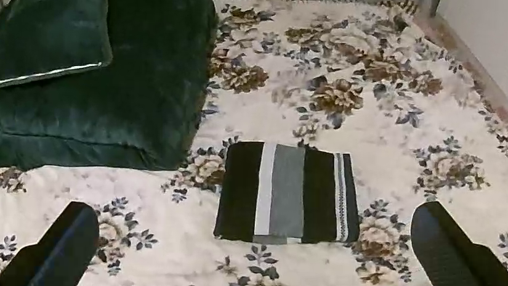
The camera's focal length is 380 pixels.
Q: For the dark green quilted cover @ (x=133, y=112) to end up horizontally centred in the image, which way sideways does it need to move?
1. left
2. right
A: 2. right
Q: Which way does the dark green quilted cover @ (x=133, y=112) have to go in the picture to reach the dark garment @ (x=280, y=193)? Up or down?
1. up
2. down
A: 2. down
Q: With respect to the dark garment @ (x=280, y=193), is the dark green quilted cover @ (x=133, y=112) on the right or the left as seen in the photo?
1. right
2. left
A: 2. left
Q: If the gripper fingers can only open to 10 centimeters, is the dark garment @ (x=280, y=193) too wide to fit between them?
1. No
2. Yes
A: 2. Yes
